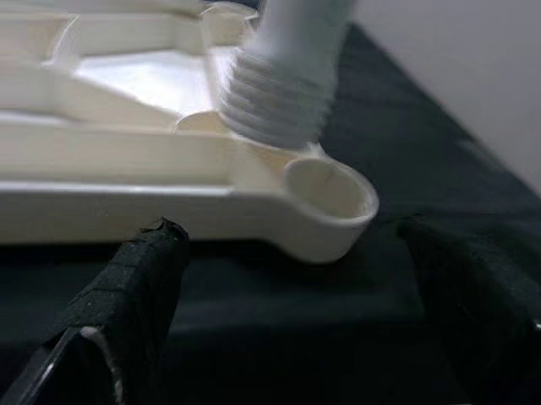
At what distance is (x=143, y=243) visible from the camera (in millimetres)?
79

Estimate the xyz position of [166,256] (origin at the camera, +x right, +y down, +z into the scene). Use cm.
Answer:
(-2.5, 1.3, 8.1)

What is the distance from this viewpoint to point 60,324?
57 millimetres

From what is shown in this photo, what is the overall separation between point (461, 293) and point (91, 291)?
7.6cm

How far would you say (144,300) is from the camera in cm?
6.9

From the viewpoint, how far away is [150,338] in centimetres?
7.2

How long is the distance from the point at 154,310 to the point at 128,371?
0.043 ft

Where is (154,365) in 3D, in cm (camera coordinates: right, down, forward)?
(-2.5, 3.5, 7.3)

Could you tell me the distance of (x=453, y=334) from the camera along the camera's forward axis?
0.242ft

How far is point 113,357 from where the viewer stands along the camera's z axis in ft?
0.198

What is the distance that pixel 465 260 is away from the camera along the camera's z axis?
7.4 centimetres

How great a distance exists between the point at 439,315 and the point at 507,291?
0.062ft

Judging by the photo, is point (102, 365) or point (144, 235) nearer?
point (102, 365)

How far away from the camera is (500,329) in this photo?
0.208 ft

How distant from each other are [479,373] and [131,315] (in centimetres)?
6.8

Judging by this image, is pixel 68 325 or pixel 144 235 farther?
pixel 144 235

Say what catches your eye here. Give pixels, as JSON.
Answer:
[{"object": "open round corner socket", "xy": [325, 186]}]
